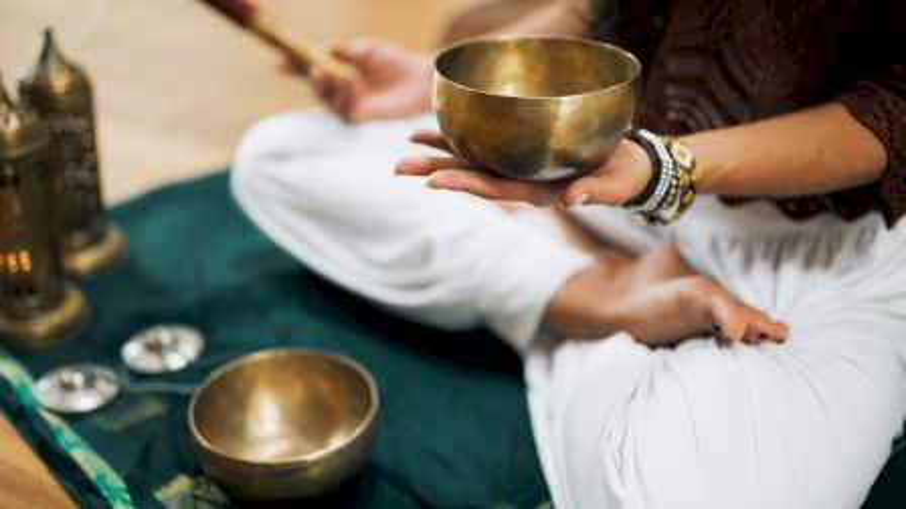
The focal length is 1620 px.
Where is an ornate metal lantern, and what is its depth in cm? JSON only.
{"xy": [73, 160], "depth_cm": 149.5}
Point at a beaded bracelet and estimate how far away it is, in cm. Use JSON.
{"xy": [666, 178], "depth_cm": 114.5}
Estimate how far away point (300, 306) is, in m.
1.526
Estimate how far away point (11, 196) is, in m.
1.364
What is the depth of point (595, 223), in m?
1.431
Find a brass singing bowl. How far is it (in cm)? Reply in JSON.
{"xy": [534, 104], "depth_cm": 107.2}
